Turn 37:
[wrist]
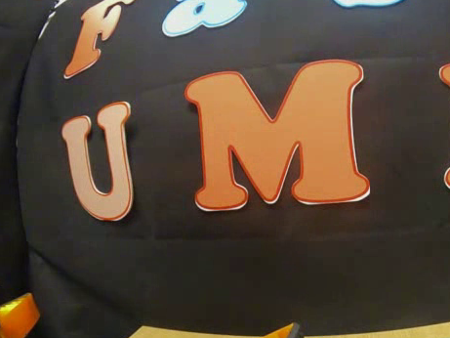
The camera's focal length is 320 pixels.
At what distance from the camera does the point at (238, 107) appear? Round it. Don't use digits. Fifty-nine centimetres
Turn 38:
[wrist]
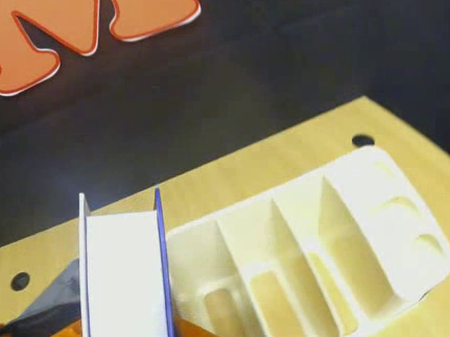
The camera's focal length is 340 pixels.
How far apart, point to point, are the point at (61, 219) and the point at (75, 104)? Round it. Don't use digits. Thirty-four centimetres
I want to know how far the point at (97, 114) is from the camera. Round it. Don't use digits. Fifty-five centimetres
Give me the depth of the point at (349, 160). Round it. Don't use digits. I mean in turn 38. Forty-five centimetres
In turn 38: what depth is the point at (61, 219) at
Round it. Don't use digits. Seventy centimetres
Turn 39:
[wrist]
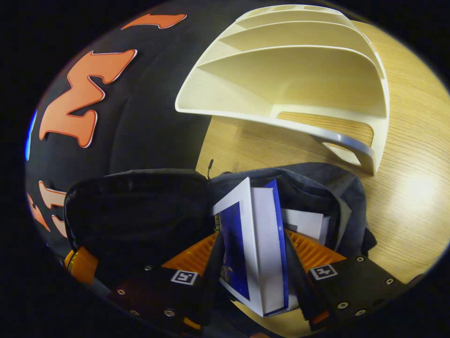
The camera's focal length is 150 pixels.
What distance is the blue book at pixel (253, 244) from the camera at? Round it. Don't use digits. Nine centimetres
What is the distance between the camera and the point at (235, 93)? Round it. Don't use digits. Twenty-one centimetres
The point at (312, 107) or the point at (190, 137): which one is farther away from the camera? The point at (190, 137)
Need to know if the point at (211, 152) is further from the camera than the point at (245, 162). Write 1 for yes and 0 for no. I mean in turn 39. 1
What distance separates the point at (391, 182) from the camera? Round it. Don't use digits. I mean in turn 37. Fifty centimetres
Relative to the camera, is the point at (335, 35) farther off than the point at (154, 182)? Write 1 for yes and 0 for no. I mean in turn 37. 0
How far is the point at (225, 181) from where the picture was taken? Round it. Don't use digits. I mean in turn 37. Sixty-two centimetres
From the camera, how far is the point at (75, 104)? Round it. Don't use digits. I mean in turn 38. Fifty-one centimetres
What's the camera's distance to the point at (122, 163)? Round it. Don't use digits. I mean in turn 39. Thirty-nine centimetres
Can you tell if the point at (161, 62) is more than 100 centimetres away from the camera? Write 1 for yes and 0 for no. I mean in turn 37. 0
